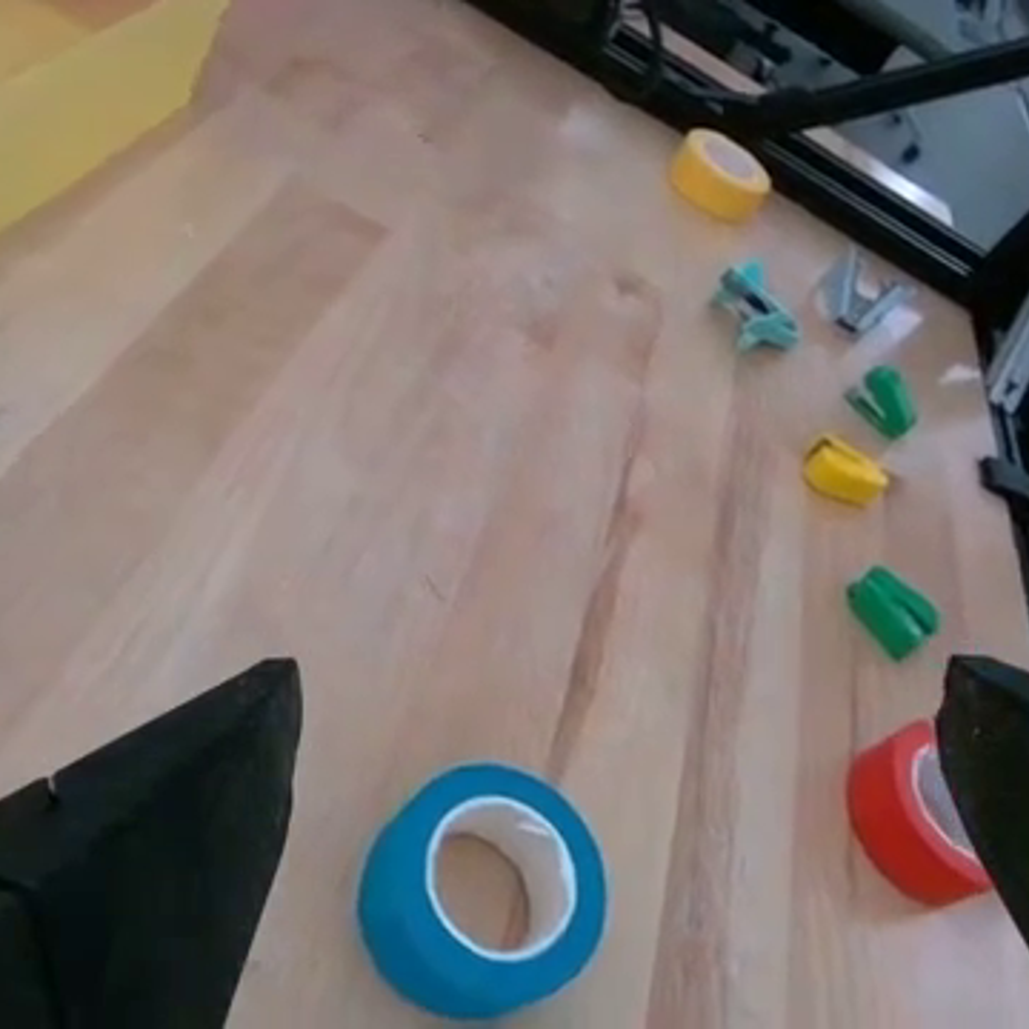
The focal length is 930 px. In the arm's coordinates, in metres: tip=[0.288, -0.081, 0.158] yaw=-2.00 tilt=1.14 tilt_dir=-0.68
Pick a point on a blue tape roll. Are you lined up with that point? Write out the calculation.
Blue tape roll: pixel (490, 801)
Going straight down, the gripper lands at: (246, 1008)
Offset right in the image ~ 0.049 m
Offset up in the image ~ 0.051 m
Image right, in the arm's axes = (cos(yaw), sin(yaw)) = (cos(-2.00), sin(-2.00)) = (-0.416, -0.909)
Image up, in the arm's axes = (-sin(yaw), cos(yaw)) = (0.909, -0.416)
Move = offset right * image right + offset up * image up = 0.049 * (-0.416, -0.909) + 0.051 * (0.909, -0.416) = (0.026, -0.066) m
New position = tip + move = (0.288, -0.081) + (0.026, -0.066) = (0.314, -0.147) m
Length of the move = sqrt(0.026**2 + (-0.066)**2) = 0.071 m
Lined up (within 0.02 m)? 0.071 >= 0.02, so no
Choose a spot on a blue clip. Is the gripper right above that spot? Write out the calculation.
Blue clip: pixel (767, 327)
Going straight down, the gripper lands at: (246, 1008)
Offset right in the image ~ 0.205 m
Offset up in the image ~ 0.353 m
Image right, in the arm's axes = (cos(yaw), sin(yaw)) = (cos(-2.00), sin(-2.00)) = (-0.416, -0.909)
Image up, in the arm's axes = (-sin(yaw), cos(yaw)) = (0.909, -0.416)
Move = offset right * image right + offset up * image up = 0.205 * (-0.416, -0.909) + 0.353 * (0.909, -0.416) = (0.236, -0.333) m
New position = tip + move = (0.288, -0.081) + (0.236, -0.333) = (0.524, -0.414) m
Length of the move = sqrt(0.236**2 + (-0.333)**2) = 0.408 m
Lined up (within 0.02 m)? 0.408 >= 0.02, so no
